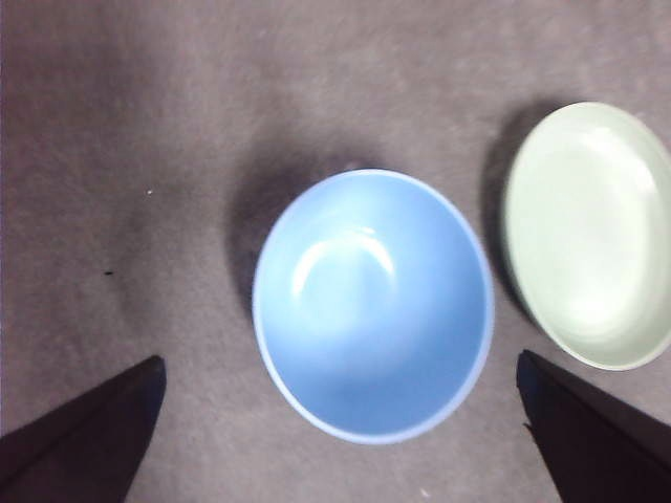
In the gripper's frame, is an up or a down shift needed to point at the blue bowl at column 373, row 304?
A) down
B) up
A)
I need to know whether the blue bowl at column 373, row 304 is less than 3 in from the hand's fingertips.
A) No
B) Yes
A)
